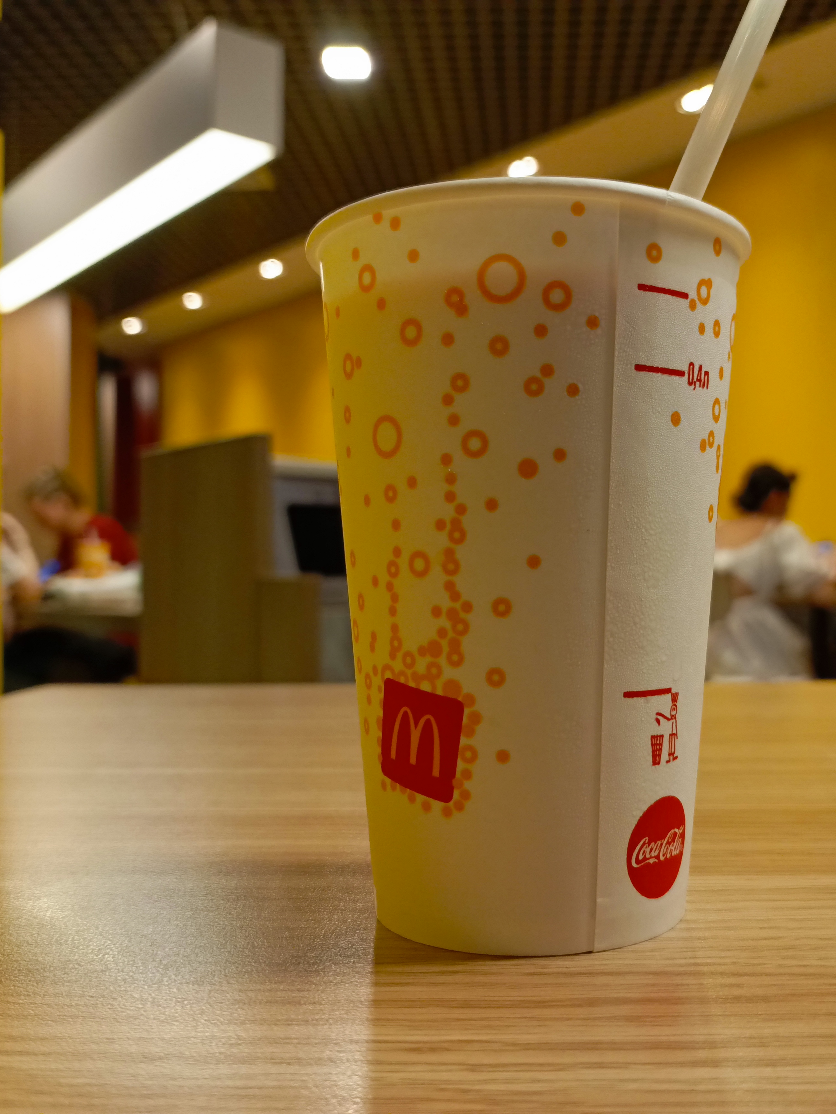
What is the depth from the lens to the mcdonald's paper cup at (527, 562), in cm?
21.1
